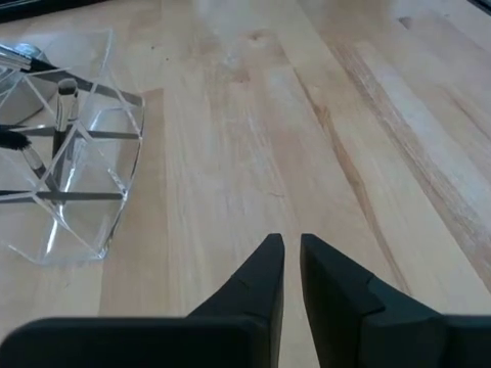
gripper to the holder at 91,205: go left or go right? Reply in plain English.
Compared with the jaws, the holder at 91,205 is off to the left.
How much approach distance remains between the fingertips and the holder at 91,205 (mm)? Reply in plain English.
Along the gripper's pointing direction, the holder at 91,205 lies ahead of the fingertips by 151 mm.
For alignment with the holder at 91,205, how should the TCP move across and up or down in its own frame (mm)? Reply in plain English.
The sideways and vertical offset from the gripper's axis to the holder at 91,205 is 145 mm left and 51 mm down.
